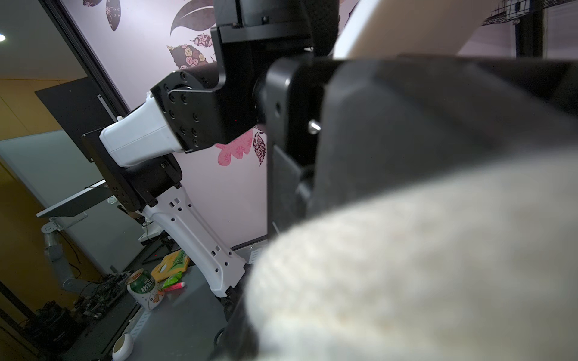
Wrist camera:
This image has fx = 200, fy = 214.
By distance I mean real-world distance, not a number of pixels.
Please compute the straight-line distance between pixel (219,263) and pixel (252,126). No need to be exact. Reply in plain English.
Just about 274 mm.
how far apart pixel (253,42) and pixel (225,122)
No need to be exact. Reply in plain English.
51 mm
how far pixel (150,67) from pixel (171,331)
No need to be exact. Reply in plain English.
Roughly 677 mm in a straight line.
Find the depth of pixel (219,263). No need to be exact. Reply in plain English.
Roughly 345 mm from the viewpoint.
How far does pixel (171,331) lie from the point of view of this shot? No need to be exact. Reply in plain English.
It's roughly 533 mm from the lens.
How far is pixel (150,67) from me, looking through this camera? No need to be exact. Reply in plain English.
Maybe 571 mm.
